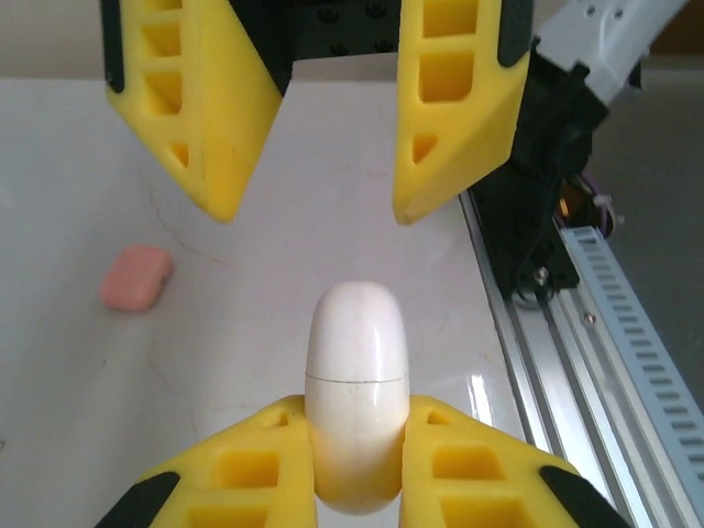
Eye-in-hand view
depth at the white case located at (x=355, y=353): 8 cm
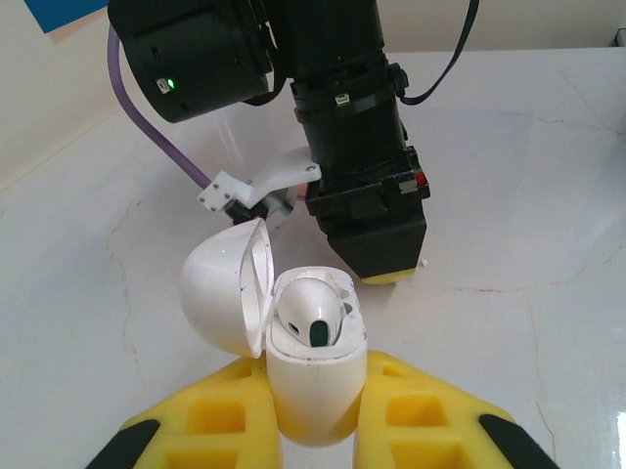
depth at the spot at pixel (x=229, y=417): 7 cm
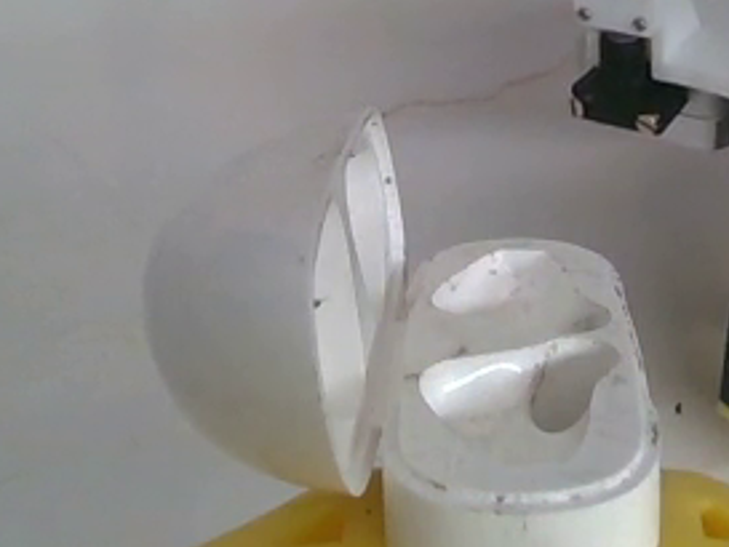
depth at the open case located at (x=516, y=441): 7 cm
